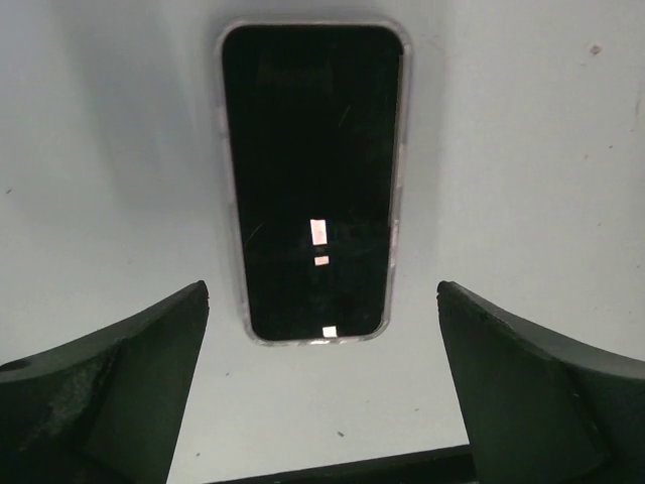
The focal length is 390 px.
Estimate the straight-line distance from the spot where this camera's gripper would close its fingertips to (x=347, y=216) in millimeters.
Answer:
45

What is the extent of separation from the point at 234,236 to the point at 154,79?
0.241 ft

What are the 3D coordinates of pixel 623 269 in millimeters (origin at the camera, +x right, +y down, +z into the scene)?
(169, 14, 221)

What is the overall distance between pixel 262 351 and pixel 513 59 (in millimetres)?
187

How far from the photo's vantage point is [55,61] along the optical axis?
0.479ft

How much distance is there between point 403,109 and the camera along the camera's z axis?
16.3 centimetres

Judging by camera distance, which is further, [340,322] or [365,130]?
[340,322]

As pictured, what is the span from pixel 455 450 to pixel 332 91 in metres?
0.26

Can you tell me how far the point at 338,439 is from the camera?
0.26 meters

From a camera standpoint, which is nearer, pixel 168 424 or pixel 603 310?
pixel 168 424

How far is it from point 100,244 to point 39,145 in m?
0.05

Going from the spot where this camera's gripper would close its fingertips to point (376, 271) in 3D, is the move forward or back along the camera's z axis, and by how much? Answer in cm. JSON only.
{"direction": "forward", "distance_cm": 4.6}

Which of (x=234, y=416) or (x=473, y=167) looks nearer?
(x=473, y=167)

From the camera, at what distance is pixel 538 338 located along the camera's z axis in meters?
0.09

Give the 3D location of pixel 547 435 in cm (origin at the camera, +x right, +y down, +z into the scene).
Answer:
(4.3, 3.7, 7.5)

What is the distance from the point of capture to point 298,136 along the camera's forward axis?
161mm

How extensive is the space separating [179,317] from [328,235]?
0.08 metres

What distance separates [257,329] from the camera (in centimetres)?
20.6

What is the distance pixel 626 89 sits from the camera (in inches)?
6.89

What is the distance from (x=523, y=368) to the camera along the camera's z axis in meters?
0.08

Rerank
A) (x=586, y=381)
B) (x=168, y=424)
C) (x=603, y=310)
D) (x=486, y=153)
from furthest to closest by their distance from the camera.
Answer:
1. (x=603, y=310)
2. (x=486, y=153)
3. (x=168, y=424)
4. (x=586, y=381)

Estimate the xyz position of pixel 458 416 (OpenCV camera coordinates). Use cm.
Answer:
(8.9, 11.6, 26.4)

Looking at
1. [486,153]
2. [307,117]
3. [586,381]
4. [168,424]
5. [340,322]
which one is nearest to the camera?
[586,381]

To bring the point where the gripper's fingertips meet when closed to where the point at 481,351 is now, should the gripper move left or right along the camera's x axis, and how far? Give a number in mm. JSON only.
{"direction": "right", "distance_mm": 44}

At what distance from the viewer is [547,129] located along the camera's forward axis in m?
0.18

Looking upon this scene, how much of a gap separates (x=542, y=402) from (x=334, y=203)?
11.8 cm

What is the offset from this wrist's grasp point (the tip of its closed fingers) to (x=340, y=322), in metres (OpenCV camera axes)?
(0.009, 0.023, 0.058)
